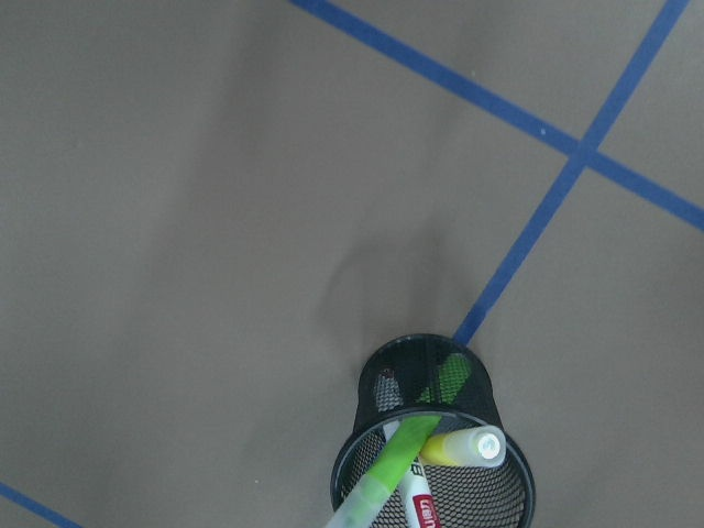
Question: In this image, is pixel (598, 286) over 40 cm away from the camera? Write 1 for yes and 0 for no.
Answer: 0

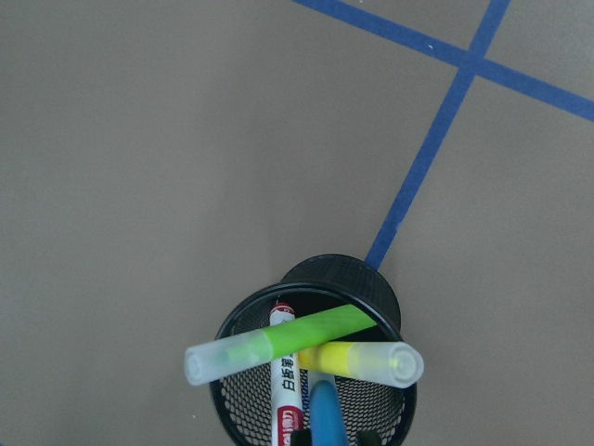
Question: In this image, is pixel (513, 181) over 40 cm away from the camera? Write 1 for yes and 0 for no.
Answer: 0

